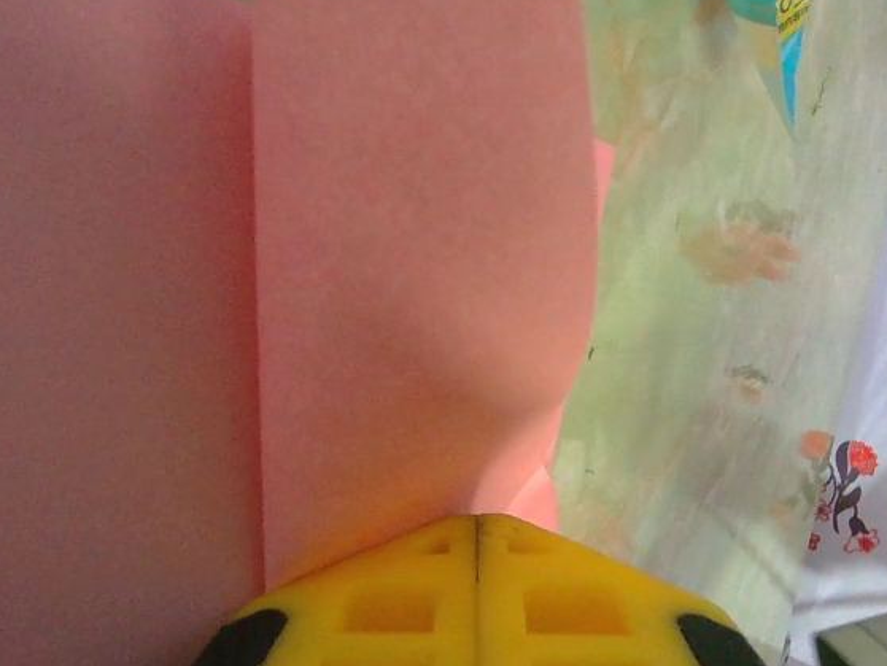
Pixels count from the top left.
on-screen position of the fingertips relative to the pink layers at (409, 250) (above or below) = below
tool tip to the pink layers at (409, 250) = 1.8 in
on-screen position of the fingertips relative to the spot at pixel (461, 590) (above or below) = above
